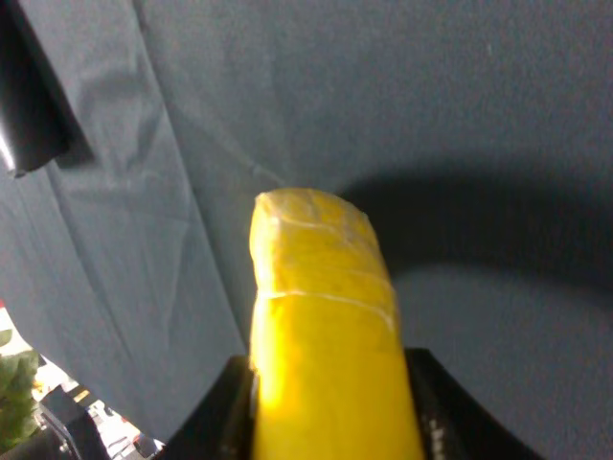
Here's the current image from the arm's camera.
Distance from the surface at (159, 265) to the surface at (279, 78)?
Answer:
approximately 0.169 meters
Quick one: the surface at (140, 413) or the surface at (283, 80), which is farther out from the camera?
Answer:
the surface at (140, 413)
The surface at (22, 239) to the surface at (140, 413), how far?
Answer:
approximately 0.186 meters
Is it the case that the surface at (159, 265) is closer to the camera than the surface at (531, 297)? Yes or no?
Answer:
no
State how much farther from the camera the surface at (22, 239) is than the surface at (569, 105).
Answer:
approximately 0.376 meters
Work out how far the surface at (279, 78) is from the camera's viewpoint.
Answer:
approximately 0.212 meters
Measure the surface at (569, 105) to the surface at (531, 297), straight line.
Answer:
approximately 0.058 meters
